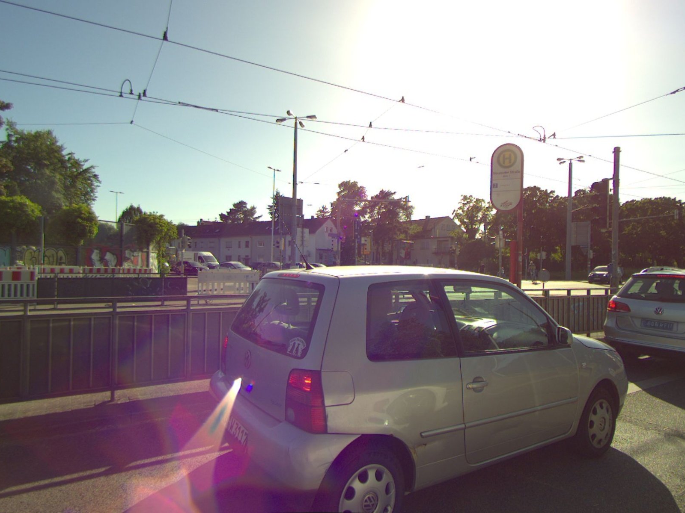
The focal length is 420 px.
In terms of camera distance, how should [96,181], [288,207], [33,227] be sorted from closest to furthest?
1. [33,227]
2. [288,207]
3. [96,181]

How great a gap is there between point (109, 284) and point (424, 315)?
11.9 m

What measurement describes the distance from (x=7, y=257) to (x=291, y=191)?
1827cm

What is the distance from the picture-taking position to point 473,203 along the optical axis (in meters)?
72.3

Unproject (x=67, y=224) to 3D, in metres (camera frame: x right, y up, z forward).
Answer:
(-14.26, 1.58, 21.16)

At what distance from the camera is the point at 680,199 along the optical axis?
229 ft

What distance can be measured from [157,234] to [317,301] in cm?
3026

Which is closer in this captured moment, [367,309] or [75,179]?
[367,309]

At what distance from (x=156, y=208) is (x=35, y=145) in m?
21.8

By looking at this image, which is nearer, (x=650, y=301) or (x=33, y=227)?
(x=650, y=301)

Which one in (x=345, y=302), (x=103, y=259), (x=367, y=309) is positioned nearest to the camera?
(x=345, y=302)

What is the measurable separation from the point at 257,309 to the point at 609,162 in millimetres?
9643

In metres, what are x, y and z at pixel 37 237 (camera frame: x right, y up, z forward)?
(-15.02, 0.90, 20.05)

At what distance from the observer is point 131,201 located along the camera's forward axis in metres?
34.5

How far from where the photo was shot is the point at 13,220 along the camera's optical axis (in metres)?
18.5

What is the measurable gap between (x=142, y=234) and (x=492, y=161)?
959 inches

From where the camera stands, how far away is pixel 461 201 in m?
73.9

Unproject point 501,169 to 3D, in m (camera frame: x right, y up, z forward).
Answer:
(2.83, 1.49, 7.67)

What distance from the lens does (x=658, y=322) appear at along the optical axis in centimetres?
624

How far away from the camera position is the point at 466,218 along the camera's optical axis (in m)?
72.7

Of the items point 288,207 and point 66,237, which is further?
point 288,207

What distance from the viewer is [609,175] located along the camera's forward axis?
9879mm

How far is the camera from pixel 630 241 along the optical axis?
6688cm
